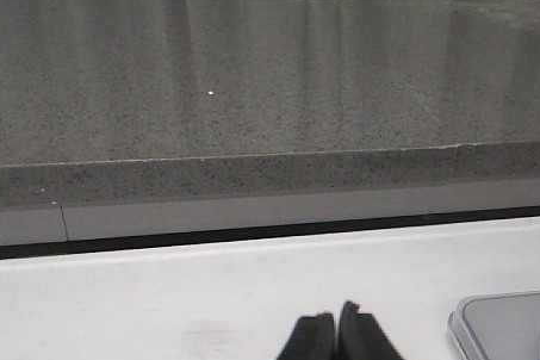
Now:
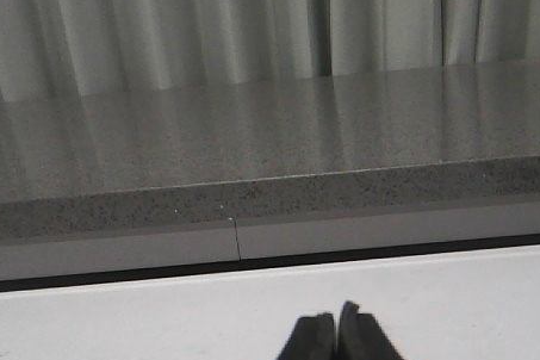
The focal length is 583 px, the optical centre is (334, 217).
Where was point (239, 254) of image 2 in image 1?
[66, 235]
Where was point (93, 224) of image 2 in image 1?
out of view
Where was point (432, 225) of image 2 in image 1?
[279, 210]
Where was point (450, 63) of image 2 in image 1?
out of view
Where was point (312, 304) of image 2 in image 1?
[149, 302]
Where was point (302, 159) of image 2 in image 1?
[140, 133]
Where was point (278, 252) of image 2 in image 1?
[113, 234]
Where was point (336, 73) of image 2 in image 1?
out of view
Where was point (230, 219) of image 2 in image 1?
[54, 203]
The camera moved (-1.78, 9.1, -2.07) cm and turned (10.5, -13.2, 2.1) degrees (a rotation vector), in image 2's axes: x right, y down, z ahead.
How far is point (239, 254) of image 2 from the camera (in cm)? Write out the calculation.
In image 1: (66, 235)
Lens distortion: small
Corrected for the turn = (66, 235) rotated by (-10.5, 13.2, -2.1) degrees = (214, 346)
Disparity in y = 346 - 254 = 92 px
Pixels from centre = 346 - 217 = 129 px
Depth = (focal length * move down - pixels from centre * move ahead) / disparity = (583 * 9.1 - 129 * (-2.07)) / 92 = (5305.3 - (-267.03)) / 92 = 5572.33 / 92 = 60.6 cm
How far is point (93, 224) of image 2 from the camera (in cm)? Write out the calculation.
In image 1: out of view, so can't triangulate
Depth by eye ≈ 57.2 cm
